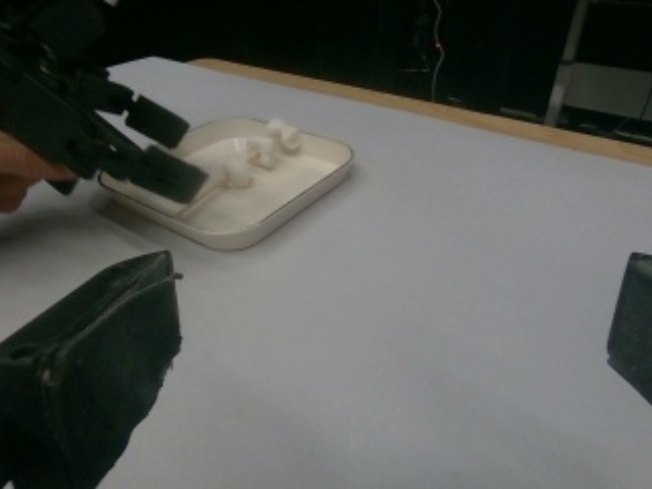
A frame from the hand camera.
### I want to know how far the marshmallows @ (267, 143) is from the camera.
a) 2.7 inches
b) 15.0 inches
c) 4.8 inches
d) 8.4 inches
b

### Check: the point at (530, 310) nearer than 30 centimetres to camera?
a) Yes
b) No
a

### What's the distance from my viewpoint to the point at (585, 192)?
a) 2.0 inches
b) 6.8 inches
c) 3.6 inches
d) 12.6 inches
d

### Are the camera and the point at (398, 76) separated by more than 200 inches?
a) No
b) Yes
a

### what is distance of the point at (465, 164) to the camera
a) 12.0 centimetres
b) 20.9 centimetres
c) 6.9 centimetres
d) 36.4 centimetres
d

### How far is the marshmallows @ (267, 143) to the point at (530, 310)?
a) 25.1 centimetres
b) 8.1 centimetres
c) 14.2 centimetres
a

